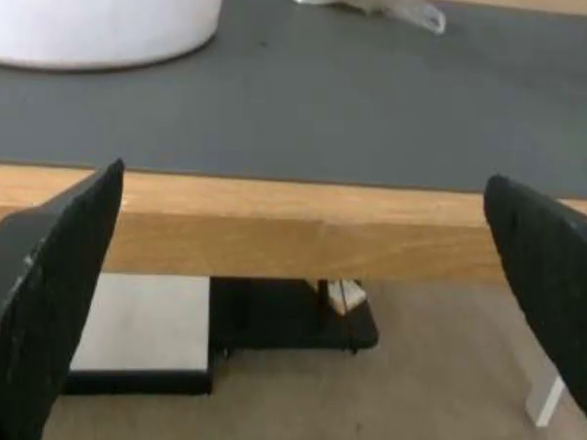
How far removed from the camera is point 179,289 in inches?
39.87

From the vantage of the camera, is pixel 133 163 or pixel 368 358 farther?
pixel 368 358

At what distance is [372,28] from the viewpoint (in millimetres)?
423

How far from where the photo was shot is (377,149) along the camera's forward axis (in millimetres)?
244

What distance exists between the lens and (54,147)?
0.203 meters

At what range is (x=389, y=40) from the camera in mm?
402

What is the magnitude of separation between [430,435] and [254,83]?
3.259 ft

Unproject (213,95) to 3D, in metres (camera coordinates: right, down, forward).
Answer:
(-0.046, -0.054, 0.266)

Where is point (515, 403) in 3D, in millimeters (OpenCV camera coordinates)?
(552, 342, 1225)

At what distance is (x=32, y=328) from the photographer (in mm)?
87

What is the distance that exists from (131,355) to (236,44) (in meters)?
0.855

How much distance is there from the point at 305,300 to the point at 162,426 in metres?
0.441

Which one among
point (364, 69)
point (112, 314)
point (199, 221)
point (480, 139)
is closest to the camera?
point (199, 221)

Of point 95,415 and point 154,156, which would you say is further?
point 95,415

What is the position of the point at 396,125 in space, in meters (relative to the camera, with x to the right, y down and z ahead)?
(0.057, -0.041, 0.270)

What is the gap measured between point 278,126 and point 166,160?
2.55 inches

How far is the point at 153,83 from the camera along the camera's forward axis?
267mm

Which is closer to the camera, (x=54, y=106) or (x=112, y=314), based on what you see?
(x=54, y=106)

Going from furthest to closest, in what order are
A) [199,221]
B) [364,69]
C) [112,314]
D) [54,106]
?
[112,314], [364,69], [54,106], [199,221]

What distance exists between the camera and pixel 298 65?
32.4 centimetres

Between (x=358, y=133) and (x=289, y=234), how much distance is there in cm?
7.7

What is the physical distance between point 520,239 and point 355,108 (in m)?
0.178

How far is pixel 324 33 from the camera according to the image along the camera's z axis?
0.392 meters
